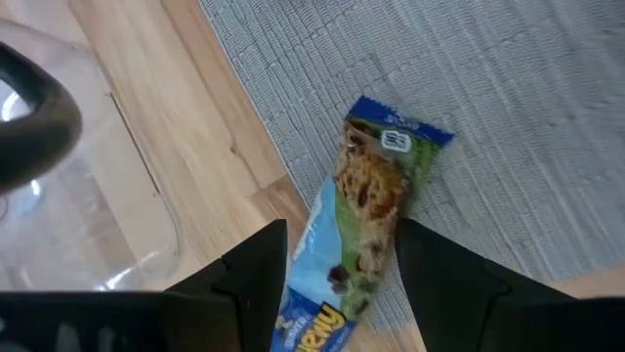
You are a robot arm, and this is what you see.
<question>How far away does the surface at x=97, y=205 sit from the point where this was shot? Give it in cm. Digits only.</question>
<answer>19.5</answer>
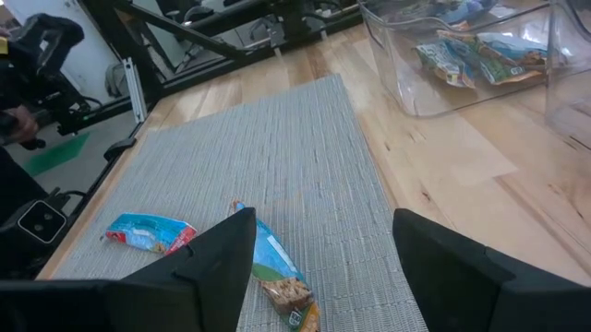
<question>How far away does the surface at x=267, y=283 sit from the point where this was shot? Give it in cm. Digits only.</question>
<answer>21.0</answer>
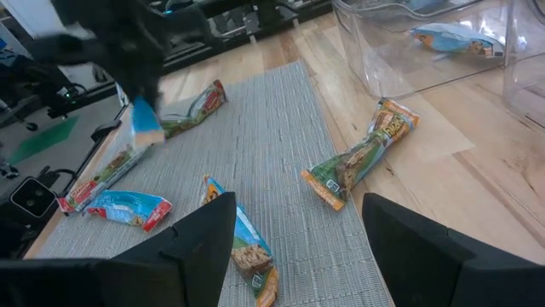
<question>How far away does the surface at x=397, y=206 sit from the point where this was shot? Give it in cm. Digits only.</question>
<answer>9.0</answer>
